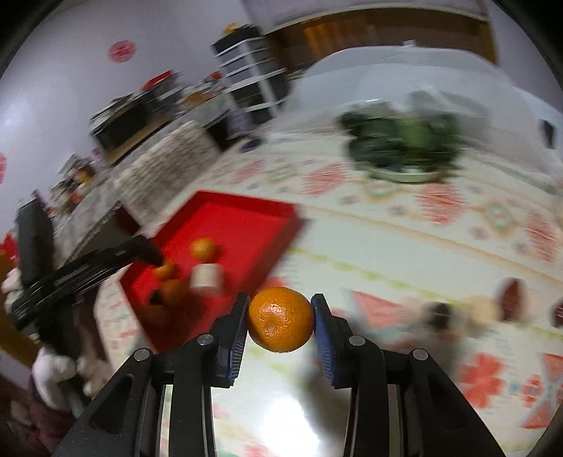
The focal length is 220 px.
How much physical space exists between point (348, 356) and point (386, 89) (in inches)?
21.02

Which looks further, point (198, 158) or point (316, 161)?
point (198, 158)

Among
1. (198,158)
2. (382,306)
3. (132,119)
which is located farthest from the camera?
(132,119)

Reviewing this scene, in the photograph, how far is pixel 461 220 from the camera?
19.3cm

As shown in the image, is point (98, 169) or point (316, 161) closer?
point (316, 161)

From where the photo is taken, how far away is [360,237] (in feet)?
0.769

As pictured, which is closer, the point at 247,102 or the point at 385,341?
the point at 385,341

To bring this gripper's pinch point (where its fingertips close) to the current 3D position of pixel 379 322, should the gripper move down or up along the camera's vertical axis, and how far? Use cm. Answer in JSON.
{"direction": "down", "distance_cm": 3.5}

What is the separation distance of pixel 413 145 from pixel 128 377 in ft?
1.172

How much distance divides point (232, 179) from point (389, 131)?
325mm

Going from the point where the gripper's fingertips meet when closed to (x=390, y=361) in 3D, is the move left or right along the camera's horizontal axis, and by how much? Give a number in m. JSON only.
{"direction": "right", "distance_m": 0.042}

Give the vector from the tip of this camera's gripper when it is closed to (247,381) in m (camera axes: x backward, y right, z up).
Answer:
(-0.041, -0.029, -0.093)

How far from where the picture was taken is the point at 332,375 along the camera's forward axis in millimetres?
68

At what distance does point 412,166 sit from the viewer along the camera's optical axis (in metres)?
0.253

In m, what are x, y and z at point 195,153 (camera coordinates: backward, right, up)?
(-0.717, -0.306, 0.334)

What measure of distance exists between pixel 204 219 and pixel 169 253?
87 mm

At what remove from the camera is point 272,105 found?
4.054 feet

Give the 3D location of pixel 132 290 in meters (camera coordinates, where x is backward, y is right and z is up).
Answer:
(-0.311, -0.255, -0.084)

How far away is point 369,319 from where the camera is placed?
17.3 cm

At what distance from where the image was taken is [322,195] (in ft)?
1.000

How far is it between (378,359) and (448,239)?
0.664ft

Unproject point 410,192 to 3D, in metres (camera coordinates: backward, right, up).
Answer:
(-0.251, 0.181, 0.069)

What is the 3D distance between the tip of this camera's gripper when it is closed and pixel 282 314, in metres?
0.031

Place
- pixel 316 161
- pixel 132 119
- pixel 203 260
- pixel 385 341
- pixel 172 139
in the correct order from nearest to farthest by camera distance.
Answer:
pixel 385 341
pixel 203 260
pixel 316 161
pixel 172 139
pixel 132 119

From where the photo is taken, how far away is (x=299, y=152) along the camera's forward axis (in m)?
0.423

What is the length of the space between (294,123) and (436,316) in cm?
49.4

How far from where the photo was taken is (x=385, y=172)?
26.7 cm
